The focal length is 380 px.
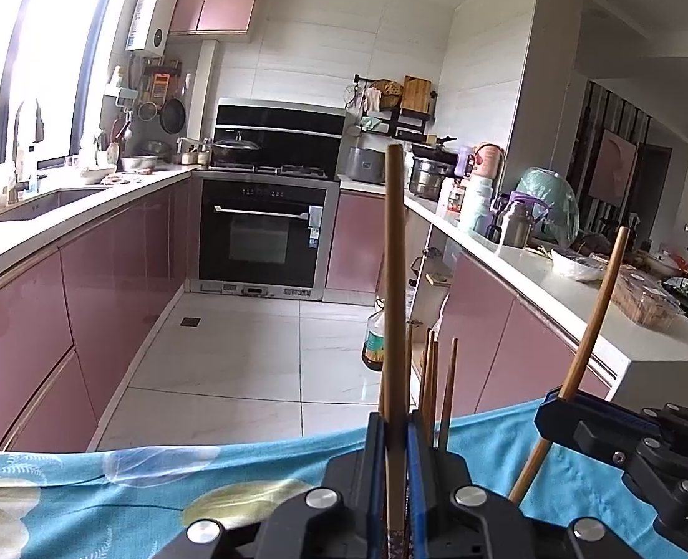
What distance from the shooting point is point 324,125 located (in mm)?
2485

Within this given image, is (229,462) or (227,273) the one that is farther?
(227,273)

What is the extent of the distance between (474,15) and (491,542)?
273.4 centimetres

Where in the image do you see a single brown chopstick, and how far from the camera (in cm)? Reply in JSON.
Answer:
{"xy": [393, 309], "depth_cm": 11.0}

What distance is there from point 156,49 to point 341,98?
1.346 metres

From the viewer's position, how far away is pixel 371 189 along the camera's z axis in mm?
2236

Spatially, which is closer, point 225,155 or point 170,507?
point 170,507

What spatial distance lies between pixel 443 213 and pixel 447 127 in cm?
101.4

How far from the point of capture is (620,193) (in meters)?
3.011

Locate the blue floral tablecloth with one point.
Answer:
(45,521)

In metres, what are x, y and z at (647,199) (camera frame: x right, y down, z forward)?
(3.275, -1.013, 3.210)

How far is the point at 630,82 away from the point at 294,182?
3075 mm

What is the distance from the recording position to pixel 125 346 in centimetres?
138.6

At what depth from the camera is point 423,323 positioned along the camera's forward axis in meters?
1.784

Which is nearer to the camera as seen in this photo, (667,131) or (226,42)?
(226,42)

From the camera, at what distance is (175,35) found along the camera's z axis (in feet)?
6.587

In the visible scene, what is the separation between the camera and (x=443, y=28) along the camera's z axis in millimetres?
2384

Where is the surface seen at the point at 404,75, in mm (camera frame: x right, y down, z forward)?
(392, -1508, 2513)

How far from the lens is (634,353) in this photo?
0.538m
